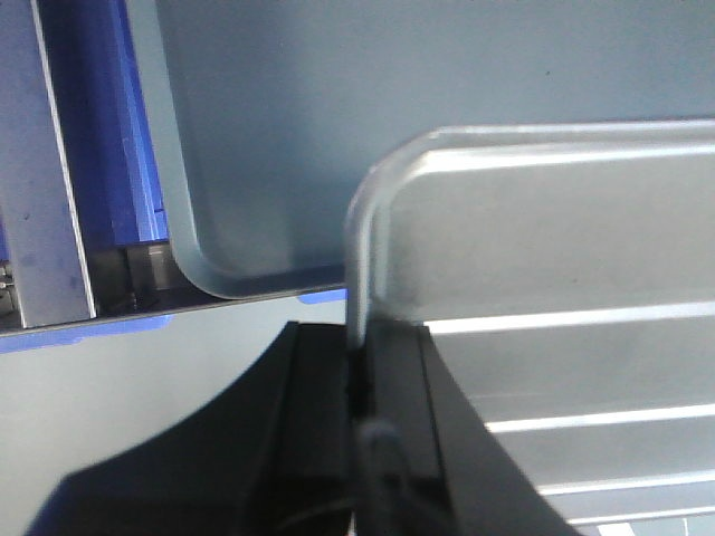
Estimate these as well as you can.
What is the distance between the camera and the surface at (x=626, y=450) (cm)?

16.4

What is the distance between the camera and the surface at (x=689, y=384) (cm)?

15.3

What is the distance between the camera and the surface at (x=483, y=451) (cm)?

7.3

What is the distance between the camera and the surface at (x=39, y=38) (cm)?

23.7

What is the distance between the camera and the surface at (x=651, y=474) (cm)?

17.2

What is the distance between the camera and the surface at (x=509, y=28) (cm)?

27.5

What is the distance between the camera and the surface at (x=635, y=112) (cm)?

28.1

